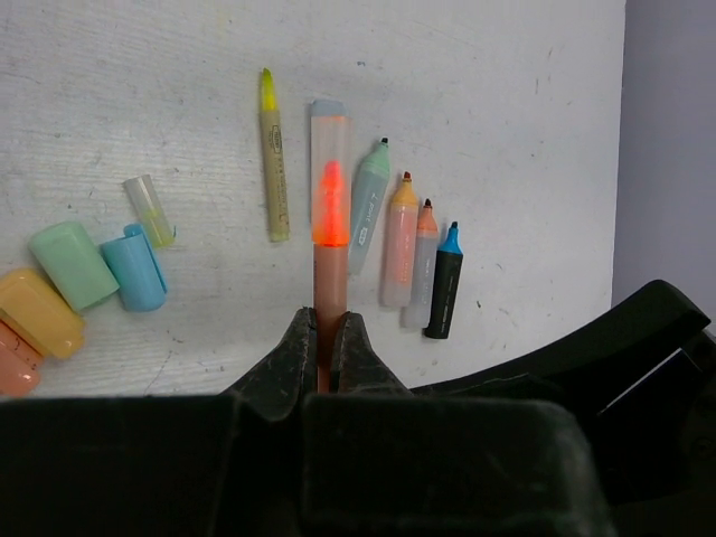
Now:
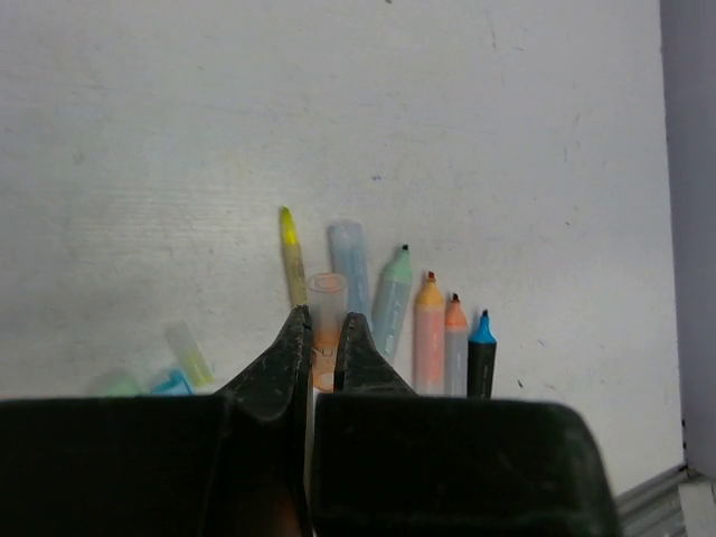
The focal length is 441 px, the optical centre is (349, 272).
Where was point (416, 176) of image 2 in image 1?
[400, 71]
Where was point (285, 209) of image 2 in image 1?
[266, 71]
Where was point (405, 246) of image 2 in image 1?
[385, 139]
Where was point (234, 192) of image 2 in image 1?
[211, 41]
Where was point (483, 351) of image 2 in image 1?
[450, 262]
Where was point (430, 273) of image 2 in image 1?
[406, 173]
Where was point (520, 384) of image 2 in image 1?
[479, 304]
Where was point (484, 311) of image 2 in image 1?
[454, 223]
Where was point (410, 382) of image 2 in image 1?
[377, 283]
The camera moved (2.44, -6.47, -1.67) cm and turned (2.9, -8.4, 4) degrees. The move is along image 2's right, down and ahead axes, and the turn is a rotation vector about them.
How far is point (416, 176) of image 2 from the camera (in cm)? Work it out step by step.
Match in image 1: (400, 71)
Lens distortion: small
Corrected for the turn = (400, 71) rotated by (-2.9, 8.4, -4) degrees = (452, 87)
Shift in y = 87 - 176 = -89 px
Pixels from centre = 87 - 272 = -185 px
Depth = (focal length × move down - pixels from centre × move ahead) / shift = (441 × (-6.47) - (-185) × (-1.67)) / (-89) = (-2853.27 - 308.95) / (-89) = -3162.22 / (-89) = 35.5 cm
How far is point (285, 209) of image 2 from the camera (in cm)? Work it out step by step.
Match in image 1: (266, 71)
Lens distortion: small
Corrected for the turn = (266, 71) rotated by (-2.9, 8.4, -4) degrees = (320, 105)
Shift in y = 105 - 209 = -104 px
Pixels from centre = 105 - 272 = -167 px
Depth = (focal length × move down - pixels from centre × move ahead) / shift = (441 × (-6.47) - (-167) × (-1.67)) / (-104) = (-2853.27 - 278.89) / (-104) = -3132.16 / (-104) = 30.1 cm
